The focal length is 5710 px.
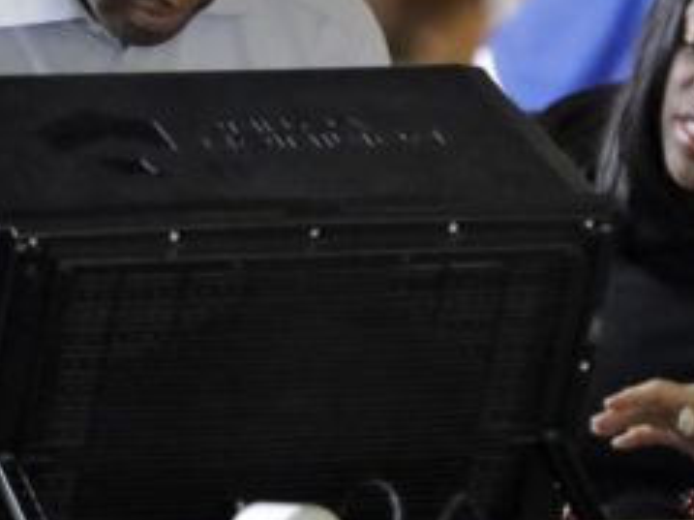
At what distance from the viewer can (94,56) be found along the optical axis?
4.42 metres

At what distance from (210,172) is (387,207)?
114 millimetres

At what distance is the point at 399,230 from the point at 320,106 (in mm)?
213

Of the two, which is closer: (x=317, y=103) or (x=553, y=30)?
(x=317, y=103)

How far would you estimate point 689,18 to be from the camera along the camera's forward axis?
493 cm

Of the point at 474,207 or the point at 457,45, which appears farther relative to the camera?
the point at 457,45

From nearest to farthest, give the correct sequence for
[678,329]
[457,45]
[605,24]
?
[678,329]
[605,24]
[457,45]

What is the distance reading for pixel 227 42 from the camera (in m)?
4.53

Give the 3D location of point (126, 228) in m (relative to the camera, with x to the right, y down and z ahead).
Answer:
(-0.13, -0.02, 3.44)

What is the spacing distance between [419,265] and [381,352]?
0.08 m

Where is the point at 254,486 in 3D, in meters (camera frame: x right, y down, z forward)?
(-0.06, 0.15, 3.67)

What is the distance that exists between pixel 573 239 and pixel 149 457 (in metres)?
0.31

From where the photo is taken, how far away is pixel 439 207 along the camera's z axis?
3579mm

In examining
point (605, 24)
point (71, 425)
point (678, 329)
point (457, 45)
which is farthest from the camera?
point (457, 45)

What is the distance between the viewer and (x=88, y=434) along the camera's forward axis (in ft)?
11.7

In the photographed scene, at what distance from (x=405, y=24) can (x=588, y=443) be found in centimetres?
457

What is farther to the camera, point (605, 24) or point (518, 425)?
point (605, 24)

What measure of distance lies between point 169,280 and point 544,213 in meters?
0.28

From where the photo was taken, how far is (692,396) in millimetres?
4279

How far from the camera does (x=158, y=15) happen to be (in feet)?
13.7

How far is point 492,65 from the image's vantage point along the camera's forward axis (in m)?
6.49

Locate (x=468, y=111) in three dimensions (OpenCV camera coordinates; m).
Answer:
(0.08, -0.10, 3.81)

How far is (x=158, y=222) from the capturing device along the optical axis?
346 cm
